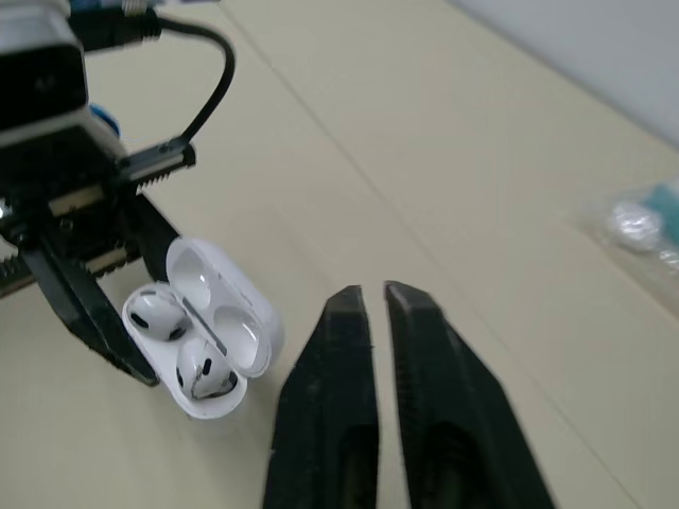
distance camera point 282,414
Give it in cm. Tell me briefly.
Point 282,414 sits about 6.2cm away.
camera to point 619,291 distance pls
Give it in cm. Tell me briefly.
It's about 36.8cm away.
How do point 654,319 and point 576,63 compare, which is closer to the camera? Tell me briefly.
Closer: point 654,319
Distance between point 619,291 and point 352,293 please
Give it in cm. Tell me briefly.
Somewhere around 37.6cm.
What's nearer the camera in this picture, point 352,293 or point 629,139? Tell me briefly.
Point 352,293 is the nearer one.
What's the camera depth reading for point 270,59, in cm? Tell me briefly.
54.3cm.
